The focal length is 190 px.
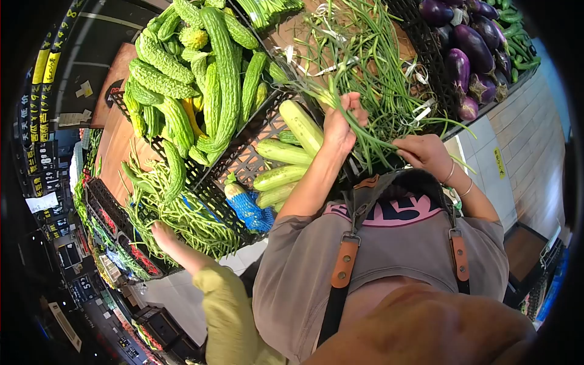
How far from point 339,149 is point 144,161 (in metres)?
0.769

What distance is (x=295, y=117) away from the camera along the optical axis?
1.407 feet

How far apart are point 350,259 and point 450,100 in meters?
0.506

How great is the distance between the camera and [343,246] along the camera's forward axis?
0.223 metres

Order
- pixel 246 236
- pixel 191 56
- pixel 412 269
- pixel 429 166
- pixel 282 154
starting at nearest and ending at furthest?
pixel 412 269, pixel 429 166, pixel 191 56, pixel 282 154, pixel 246 236

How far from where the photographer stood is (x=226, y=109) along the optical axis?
0.365 meters

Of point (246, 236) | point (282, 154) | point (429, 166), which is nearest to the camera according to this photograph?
point (429, 166)

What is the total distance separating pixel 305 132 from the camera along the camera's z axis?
42.9 centimetres

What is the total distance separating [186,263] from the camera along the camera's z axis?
18.21 inches

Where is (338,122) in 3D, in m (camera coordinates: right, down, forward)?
(0.078, -0.111, 0.308)

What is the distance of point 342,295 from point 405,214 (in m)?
0.150

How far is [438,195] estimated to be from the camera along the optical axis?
210mm

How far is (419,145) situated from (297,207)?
25.7 centimetres

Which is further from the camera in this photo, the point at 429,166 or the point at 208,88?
the point at 208,88

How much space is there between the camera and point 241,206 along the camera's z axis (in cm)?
57.2

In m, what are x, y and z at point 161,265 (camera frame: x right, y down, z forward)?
(-0.751, 0.452, 0.806)

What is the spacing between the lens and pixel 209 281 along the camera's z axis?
0.405 metres

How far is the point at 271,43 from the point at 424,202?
51.0 centimetres

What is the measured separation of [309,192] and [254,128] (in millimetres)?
284

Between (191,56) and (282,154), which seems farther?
(282,154)

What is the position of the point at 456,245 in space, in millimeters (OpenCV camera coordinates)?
(211, 77, 162)

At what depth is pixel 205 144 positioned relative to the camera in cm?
44.3

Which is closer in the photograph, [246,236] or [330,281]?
[330,281]
